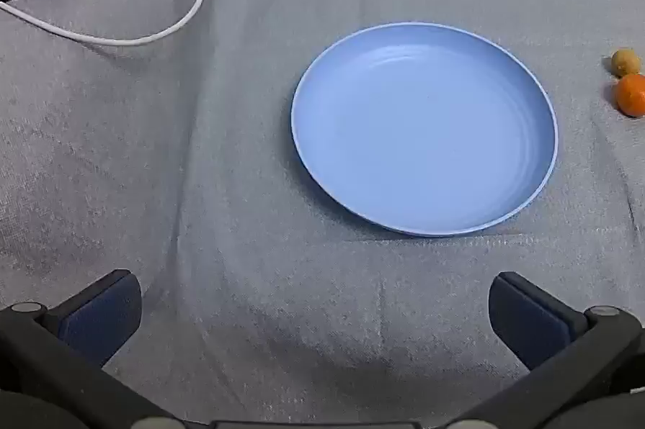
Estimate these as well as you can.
Looking at the picture, is the small yellow fruit at pixel (624, 63) down or up from the blue plate at pixel (424, 129)? Just say which.
Answer:
Up
With the small yellow fruit at pixel (624, 63) as the reference, is the blue plate at pixel (424, 129) to its left or right in the image?
Answer:
Left
Going by the photo, to move the orange at pixel (636, 96) to where the blue plate at pixel (424, 129) is, would you go right or left?
Answer:
Left
Does the blue plate at pixel (424, 129) measure more than 0.3 meters in width? Return a boolean.
Answer:
False
